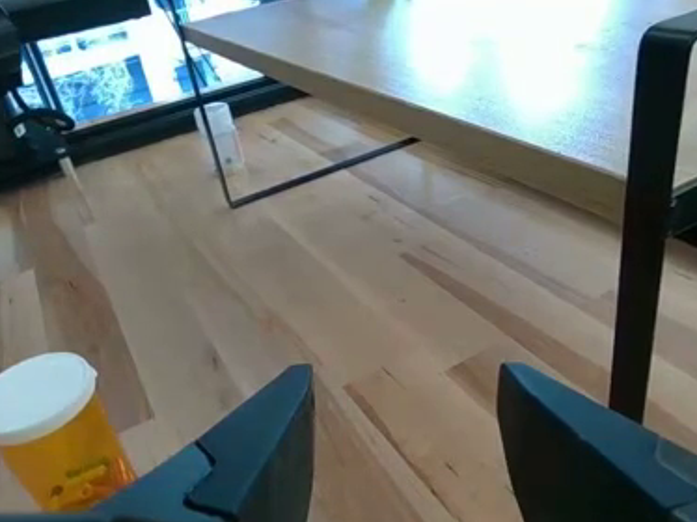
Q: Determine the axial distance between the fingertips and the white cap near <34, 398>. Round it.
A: about 4 inches
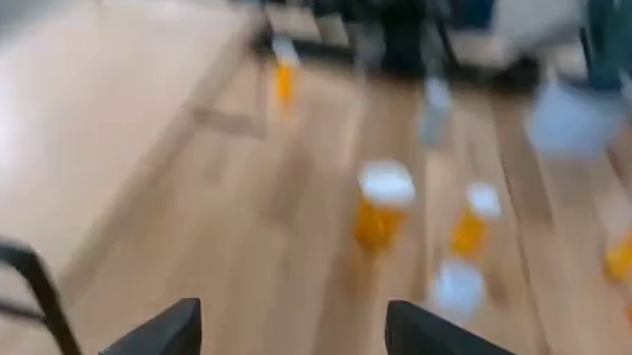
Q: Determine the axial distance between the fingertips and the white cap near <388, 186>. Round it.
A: about 12 inches
